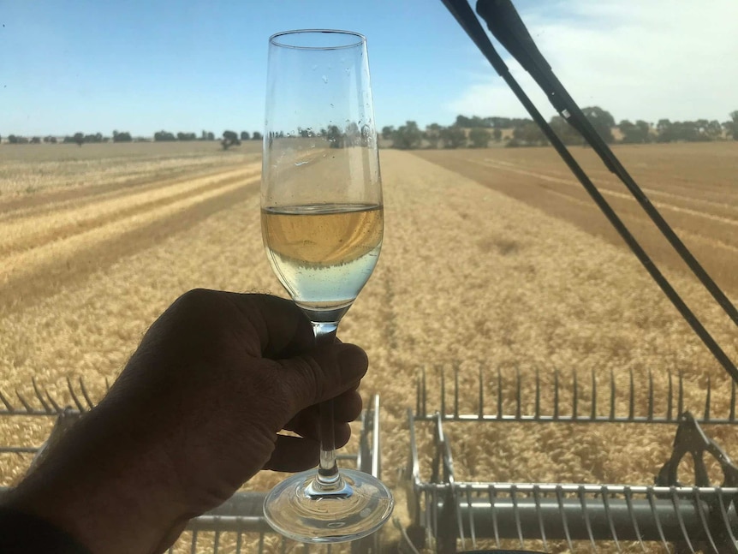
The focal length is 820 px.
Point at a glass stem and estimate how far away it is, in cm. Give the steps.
Location: (326, 426)
Endpoints: (324, 324), (330, 493)
Size in pixels = √((330 - 324)² + (493 - 324)²) = 169 px
Actual size ≈ 7.8 cm
Depth = focal length × actual size / size in pixels = 820 × 7.8 / 169 = 37.8 cm
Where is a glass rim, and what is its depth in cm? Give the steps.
Location: (315, 32)
Endpoints: (269, 38), (366, 38)
Size in pixels = 366 - 269 = 97 px
Actual size ≈ 4.1 cm
Depth = focal length × actual size / size in pixels = 820 × 4.1 / 97 = 34.7 cm
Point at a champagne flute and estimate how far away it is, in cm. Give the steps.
Location: (323, 242)
Endpoints: (316, 30), (330, 540)
Size in pixels = √((330 - 316)² + (540 - 30)²) = 510 px
Actual size ≈ 20.9 cm
Depth = focal length × actual size / size in pixels = 820 × 20.9 / 510 = 33.6 cm
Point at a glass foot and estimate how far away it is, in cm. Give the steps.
Location: (329, 508)
Endpoints: (264, 511), (394, 504)
Size in pixels = √((394 - 264)² + (511 - 504)²) = 130 px
Actual size ≈ 6.2 cm
Depth = focal length × actual size / size in pixels = 820 × 6.2 / 130 = 39.1 cm
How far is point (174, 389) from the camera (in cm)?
30.7
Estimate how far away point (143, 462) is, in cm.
29.1
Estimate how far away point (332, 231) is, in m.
0.328
